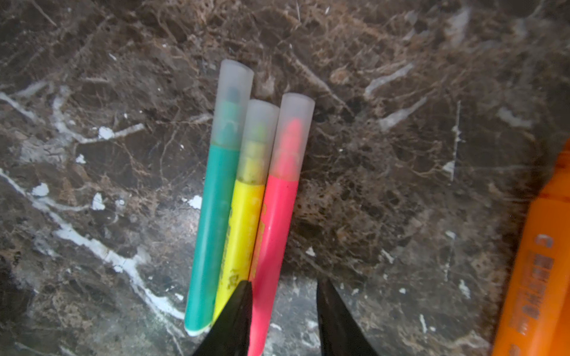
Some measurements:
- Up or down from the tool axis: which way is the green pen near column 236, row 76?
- up
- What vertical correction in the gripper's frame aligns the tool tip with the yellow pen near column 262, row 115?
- up by 7.1 cm
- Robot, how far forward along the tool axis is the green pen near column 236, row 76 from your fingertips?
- roughly 3.8 cm
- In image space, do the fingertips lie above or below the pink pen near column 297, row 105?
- below
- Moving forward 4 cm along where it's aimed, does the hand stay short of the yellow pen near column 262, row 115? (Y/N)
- N
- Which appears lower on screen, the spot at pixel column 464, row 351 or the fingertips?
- the spot at pixel column 464, row 351
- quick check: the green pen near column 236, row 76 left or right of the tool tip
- left
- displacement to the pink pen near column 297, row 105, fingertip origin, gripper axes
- right by 0.5 cm, up by 7.5 cm, forward by 3.0 cm
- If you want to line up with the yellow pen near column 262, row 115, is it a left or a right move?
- left
